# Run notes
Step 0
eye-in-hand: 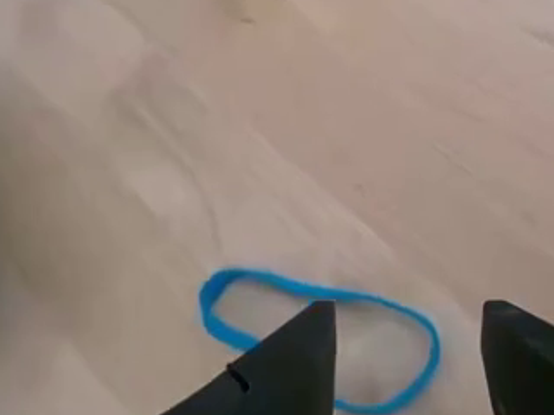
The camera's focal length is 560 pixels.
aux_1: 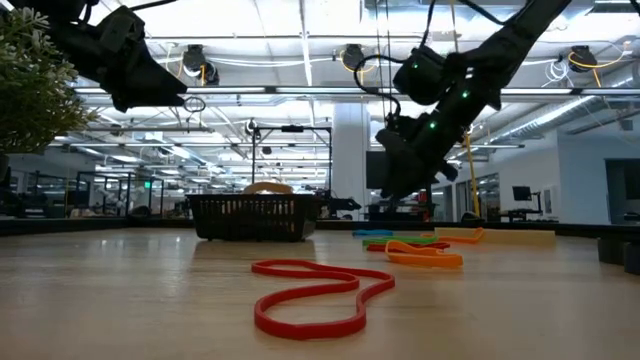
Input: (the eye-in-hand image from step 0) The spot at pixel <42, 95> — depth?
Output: Close to 23.9cm.
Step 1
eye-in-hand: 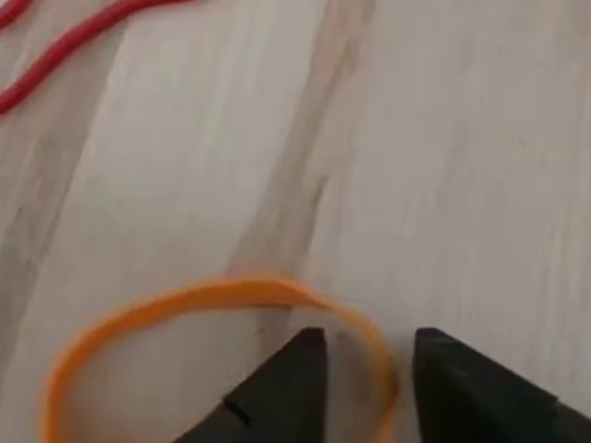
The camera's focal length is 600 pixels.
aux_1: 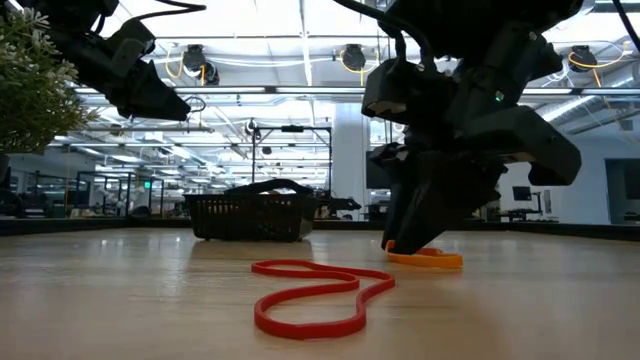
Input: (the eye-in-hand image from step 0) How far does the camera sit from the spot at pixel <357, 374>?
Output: Maybe 16.2cm.
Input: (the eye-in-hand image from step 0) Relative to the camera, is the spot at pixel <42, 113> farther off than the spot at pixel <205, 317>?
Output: yes
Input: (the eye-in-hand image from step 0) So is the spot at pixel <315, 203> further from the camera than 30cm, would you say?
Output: no
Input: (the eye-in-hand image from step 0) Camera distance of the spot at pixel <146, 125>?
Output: Maybe 22.0cm.
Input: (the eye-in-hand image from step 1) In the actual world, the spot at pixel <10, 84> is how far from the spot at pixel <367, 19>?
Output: I get 7.4cm.
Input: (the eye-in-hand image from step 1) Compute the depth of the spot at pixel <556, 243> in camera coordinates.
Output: 11.8cm or so.
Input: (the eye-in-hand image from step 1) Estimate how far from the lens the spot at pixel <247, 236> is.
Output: The camera is 11.5cm from the spot at pixel <247, 236>.
